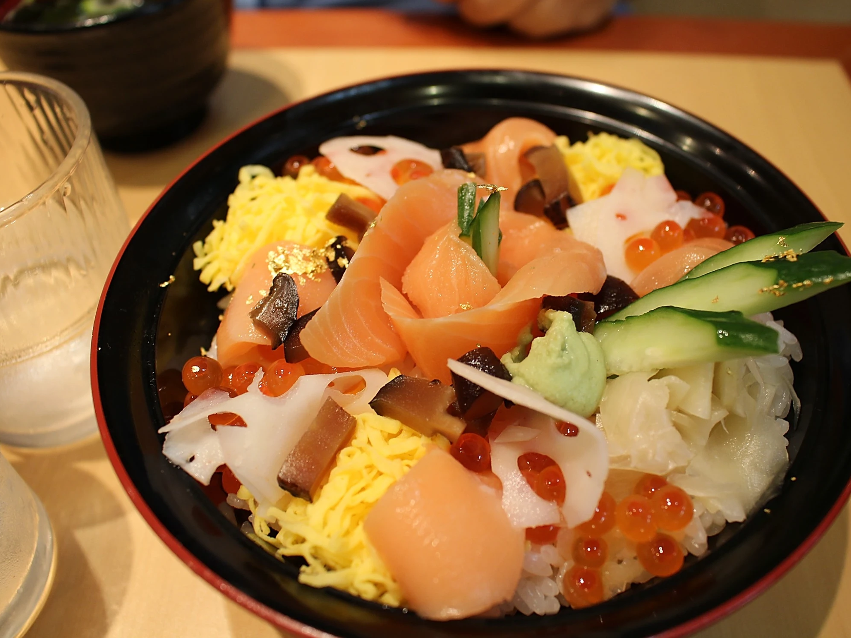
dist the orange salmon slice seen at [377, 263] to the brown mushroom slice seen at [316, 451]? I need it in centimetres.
5.5 cm
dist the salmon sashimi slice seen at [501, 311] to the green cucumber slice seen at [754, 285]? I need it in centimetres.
5.8 cm
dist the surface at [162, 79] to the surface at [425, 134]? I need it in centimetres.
9.9 cm
